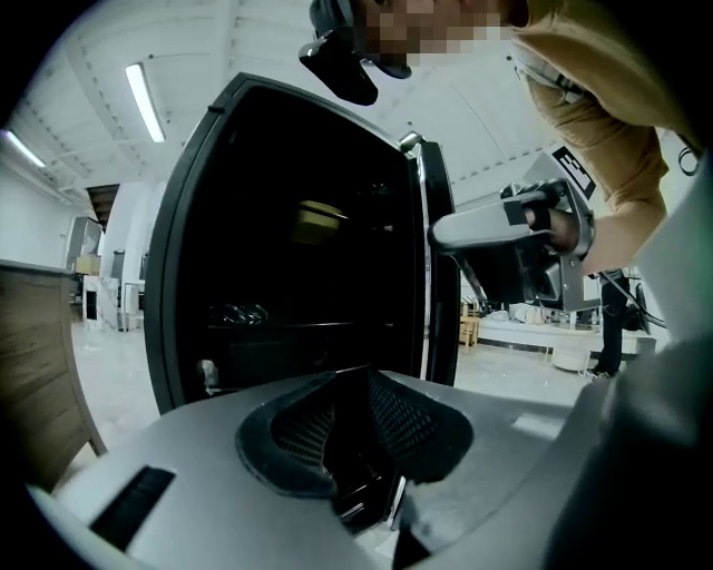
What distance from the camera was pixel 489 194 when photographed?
7.404ft

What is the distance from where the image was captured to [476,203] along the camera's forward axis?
2.516m

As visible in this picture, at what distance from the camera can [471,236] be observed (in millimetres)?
106

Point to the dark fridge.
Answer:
(301, 246)

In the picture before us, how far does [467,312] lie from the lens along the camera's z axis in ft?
7.494

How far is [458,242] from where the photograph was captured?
113 mm

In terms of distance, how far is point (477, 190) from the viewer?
7.869 feet
